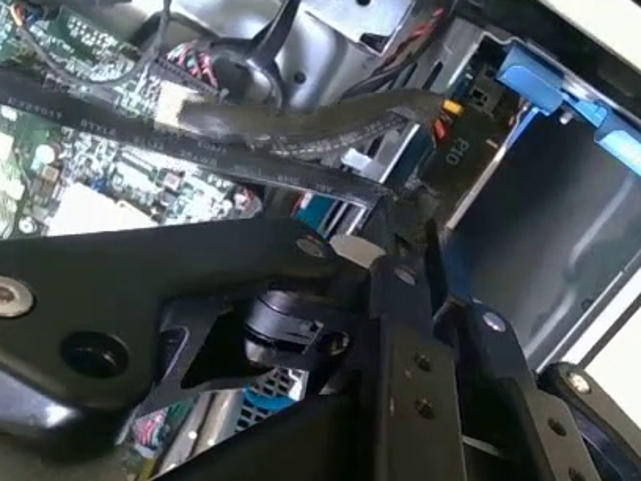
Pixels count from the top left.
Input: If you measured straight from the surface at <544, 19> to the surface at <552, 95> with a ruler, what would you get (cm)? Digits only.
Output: 2.0
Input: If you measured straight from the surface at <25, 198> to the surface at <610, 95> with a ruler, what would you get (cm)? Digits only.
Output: 27.7
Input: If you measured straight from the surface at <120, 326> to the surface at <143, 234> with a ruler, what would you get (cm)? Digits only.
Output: 2.1
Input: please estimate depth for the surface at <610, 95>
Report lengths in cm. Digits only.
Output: 15.1
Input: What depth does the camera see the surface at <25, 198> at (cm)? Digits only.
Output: 32.2
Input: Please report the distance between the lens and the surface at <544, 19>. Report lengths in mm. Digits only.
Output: 150
